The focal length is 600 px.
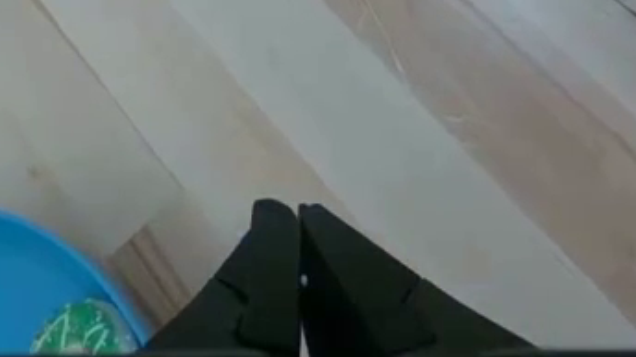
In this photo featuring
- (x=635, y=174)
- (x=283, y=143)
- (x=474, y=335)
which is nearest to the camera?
(x=474, y=335)

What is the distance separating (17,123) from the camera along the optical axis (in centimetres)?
24.7

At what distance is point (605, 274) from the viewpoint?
7.89 inches

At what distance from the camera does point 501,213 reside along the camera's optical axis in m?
0.21

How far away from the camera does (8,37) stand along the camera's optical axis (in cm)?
24.9

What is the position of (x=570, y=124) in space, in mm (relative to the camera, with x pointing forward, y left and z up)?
(202, -79, 18)

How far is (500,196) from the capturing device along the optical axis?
0.21 m

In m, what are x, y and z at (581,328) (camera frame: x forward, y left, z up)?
(0.202, -0.080, -0.046)

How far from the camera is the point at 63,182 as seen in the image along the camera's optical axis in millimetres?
242

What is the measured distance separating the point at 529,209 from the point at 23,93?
20.6 cm

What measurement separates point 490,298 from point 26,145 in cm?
19.2

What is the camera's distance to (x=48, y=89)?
244mm

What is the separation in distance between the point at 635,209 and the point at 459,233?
5.2 centimetres

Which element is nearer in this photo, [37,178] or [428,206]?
[428,206]

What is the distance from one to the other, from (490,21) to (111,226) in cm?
16.2

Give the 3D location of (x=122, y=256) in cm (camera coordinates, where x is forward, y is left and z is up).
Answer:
(23.6, 7.8, -3.1)

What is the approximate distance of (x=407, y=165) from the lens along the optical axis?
0.21 metres

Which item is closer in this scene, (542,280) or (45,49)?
(542,280)

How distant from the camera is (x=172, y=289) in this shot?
231mm

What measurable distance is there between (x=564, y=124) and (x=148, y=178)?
0.491ft

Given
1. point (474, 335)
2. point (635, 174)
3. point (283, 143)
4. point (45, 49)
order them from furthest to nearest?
point (45, 49) > point (283, 143) > point (635, 174) > point (474, 335)

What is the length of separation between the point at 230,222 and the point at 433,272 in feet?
0.24

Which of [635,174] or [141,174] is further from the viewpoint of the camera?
[141,174]
